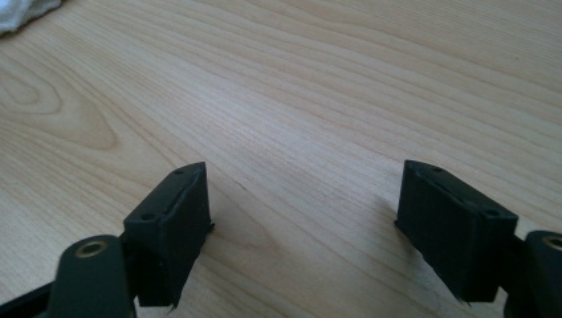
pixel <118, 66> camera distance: 148 millimeters
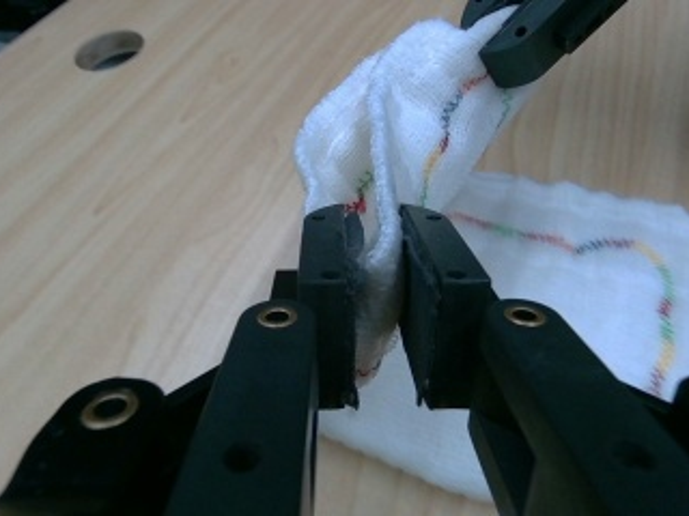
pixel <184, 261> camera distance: 218 millimeters
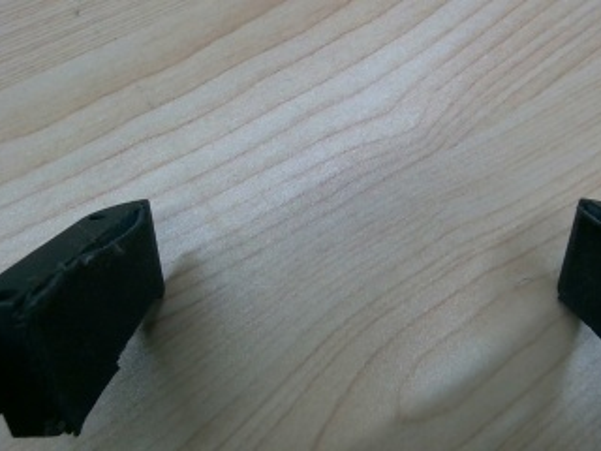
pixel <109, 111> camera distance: 121 millimeters
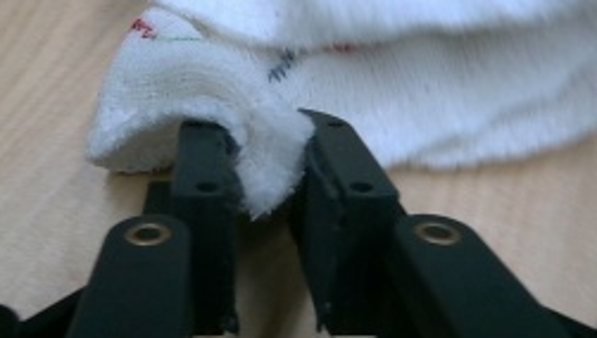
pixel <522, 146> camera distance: 122 millimeters
